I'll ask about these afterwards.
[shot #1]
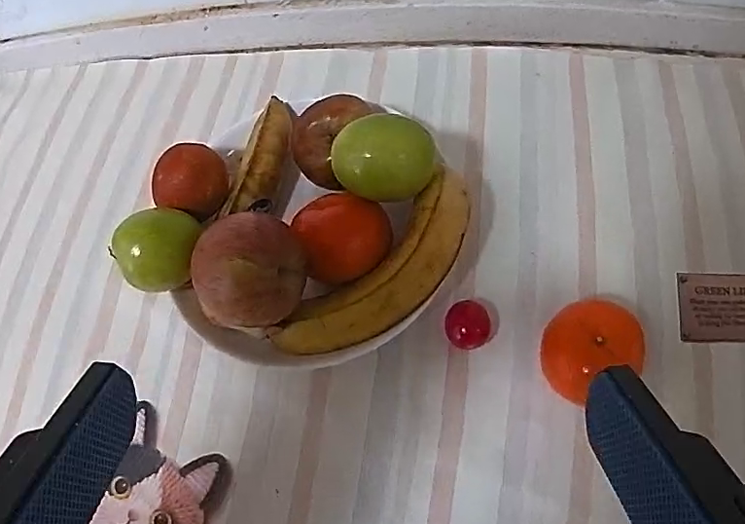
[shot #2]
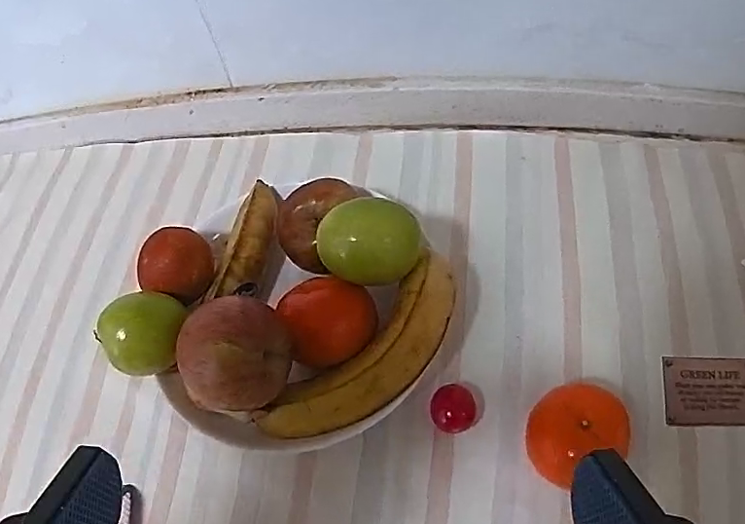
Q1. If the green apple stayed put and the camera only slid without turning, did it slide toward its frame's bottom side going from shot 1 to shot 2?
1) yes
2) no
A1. 2

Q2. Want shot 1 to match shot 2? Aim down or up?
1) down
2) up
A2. 2

